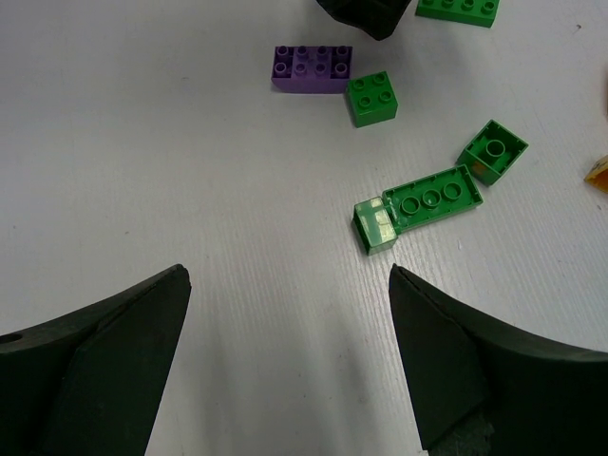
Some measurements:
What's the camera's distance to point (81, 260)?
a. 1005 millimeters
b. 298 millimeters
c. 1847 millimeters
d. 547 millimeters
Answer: b.
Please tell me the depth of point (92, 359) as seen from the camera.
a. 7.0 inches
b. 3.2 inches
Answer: b.
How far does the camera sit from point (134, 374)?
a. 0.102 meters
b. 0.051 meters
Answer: a.
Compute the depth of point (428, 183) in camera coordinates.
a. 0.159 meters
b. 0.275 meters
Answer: b.
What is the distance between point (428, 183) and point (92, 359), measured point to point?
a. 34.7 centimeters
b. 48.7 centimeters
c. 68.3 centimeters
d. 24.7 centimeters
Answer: d.
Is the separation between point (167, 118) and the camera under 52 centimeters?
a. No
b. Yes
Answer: b.
